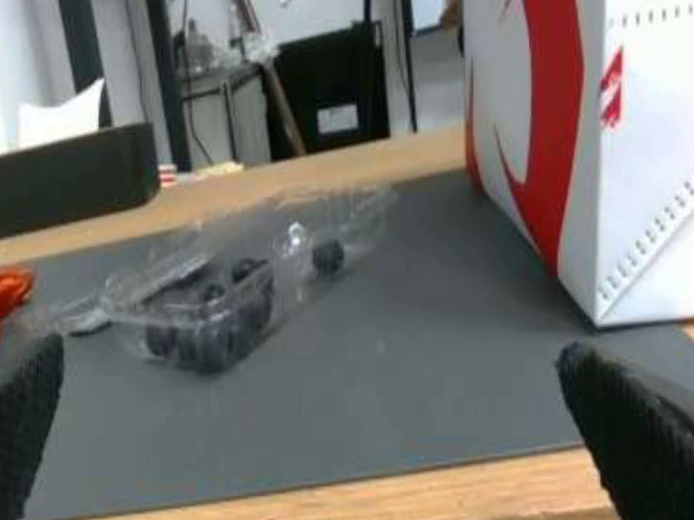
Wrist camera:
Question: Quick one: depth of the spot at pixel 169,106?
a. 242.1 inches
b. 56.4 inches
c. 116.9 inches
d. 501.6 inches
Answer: b

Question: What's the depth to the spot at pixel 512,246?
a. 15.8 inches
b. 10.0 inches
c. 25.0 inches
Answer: a

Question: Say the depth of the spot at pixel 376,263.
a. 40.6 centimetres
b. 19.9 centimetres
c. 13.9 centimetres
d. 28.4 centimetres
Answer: a

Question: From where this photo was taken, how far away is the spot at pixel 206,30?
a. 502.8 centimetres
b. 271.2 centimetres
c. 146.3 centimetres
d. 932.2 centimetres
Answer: b

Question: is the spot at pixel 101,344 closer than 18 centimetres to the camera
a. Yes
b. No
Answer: b

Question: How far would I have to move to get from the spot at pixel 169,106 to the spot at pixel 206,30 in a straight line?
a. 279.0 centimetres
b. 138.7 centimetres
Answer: b

